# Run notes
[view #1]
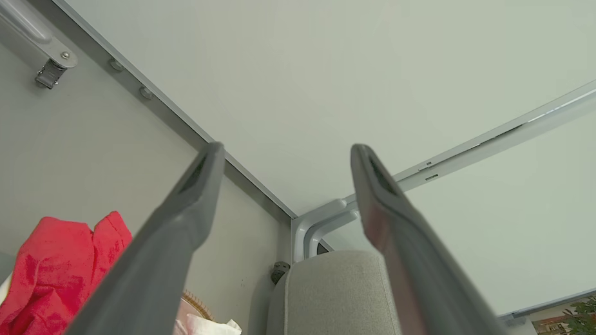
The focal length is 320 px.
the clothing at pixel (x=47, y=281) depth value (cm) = 31.4
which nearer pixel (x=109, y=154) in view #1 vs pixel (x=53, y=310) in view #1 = pixel (x=53, y=310) in view #1
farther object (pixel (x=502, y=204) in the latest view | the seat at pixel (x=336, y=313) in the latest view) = pixel (x=502, y=204) in the latest view
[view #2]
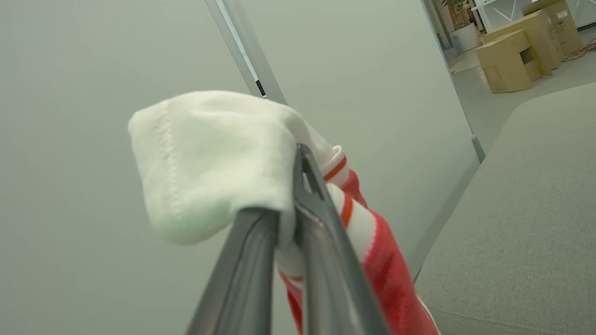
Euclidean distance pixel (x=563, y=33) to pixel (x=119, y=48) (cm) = 347.6
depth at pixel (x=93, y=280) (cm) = 51.0
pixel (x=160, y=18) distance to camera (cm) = 58.1
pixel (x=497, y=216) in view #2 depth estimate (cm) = 69.4
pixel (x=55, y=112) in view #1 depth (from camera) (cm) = 57.4
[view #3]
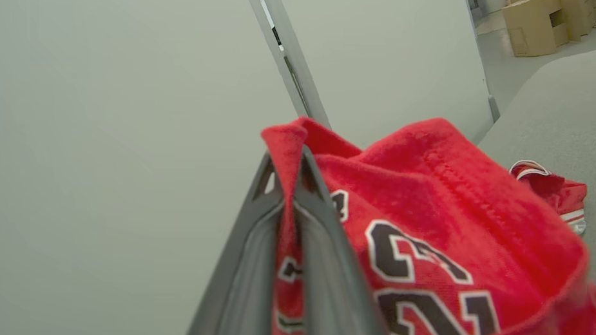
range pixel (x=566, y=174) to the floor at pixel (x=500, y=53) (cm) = 286.9
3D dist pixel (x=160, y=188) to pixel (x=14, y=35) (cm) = 33.0
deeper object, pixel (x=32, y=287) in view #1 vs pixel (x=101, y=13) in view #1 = pixel (x=101, y=13) in view #1
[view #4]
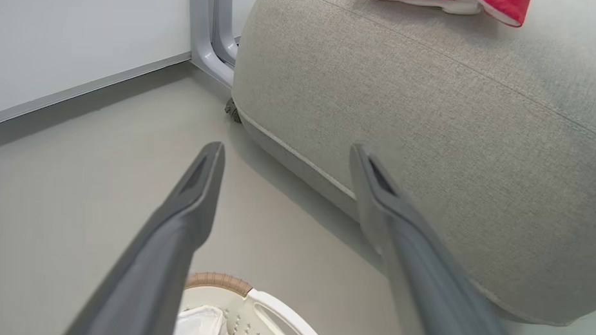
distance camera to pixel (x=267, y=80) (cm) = 45.8
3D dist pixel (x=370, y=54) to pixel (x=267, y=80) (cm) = 16.0
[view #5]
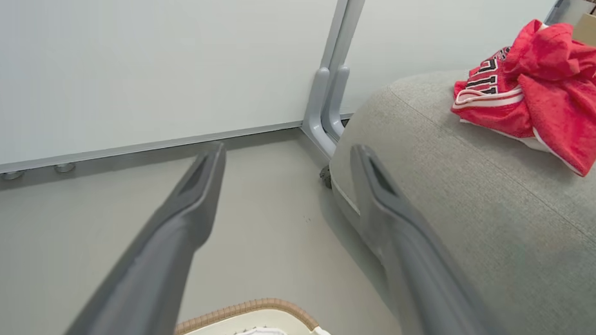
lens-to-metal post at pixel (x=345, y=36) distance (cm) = 77.7
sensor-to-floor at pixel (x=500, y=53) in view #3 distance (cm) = 286.8
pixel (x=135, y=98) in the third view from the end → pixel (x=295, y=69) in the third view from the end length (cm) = 38.8
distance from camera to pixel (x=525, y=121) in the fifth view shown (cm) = 39.2
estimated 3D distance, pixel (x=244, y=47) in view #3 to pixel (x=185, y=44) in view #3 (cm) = 13.6
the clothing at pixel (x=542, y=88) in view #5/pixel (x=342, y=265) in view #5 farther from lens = pixel (x=342, y=265) in view #5
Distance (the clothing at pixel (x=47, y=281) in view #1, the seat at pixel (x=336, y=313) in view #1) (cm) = 50.5
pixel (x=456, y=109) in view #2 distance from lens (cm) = 142.0
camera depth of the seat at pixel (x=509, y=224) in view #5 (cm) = 39.6
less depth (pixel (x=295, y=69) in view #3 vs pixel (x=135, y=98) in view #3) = pixel (x=135, y=98) in view #3
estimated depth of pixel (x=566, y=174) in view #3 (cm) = 57.4
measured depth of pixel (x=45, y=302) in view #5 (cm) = 45.9
